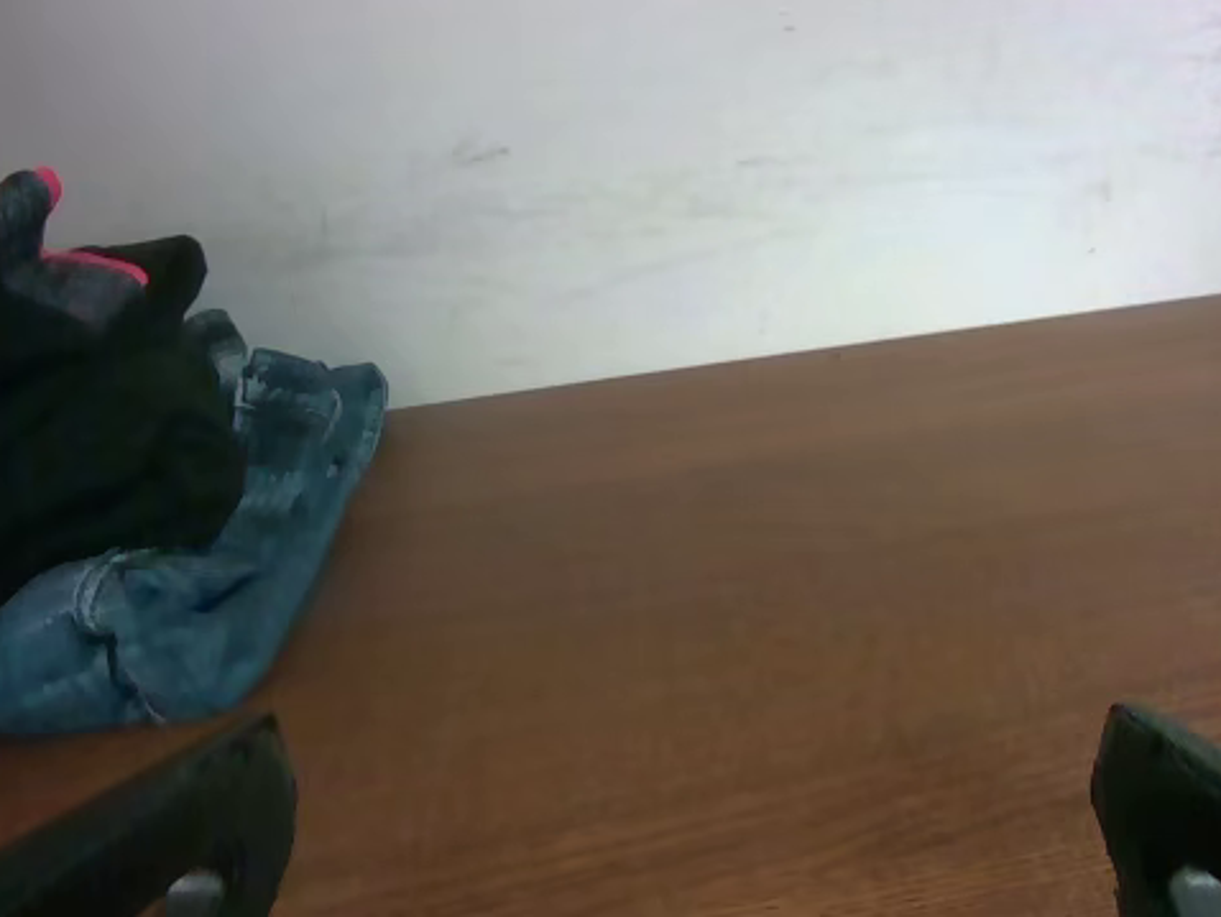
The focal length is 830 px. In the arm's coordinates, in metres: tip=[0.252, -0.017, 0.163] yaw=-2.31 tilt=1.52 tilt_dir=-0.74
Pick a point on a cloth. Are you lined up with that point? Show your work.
Cloth: pixel (60, 445)
Where the gripper would land if lowered straight down: below the image
Offset right in the image ≈ -0.277 m
Offset up in the image ≈ 0.240 m
Image right, in the arm's axes = (cos(yaw), sin(yaw)) = (cos(-2.31), sin(-2.31)) = (-0.674, -0.739)
Image up, in the arm's axes = (-sin(yaw), cos(yaw)) = (0.739, -0.674)
Move = offset right × image right + offset up × image up = -0.277 × (-0.674, -0.739) + 0.240 × (0.739, -0.674) = (0.364, 0.043) m
Goal = tip + move = (0.252, -0.017) + (0.364, 0.043) = (0.616, 0.026) m
Length of the move = √(0.364² + 0.043²) = 0.367 m
Lined up (within 0.02 m)? 0.367 ≥ 0.02, so no
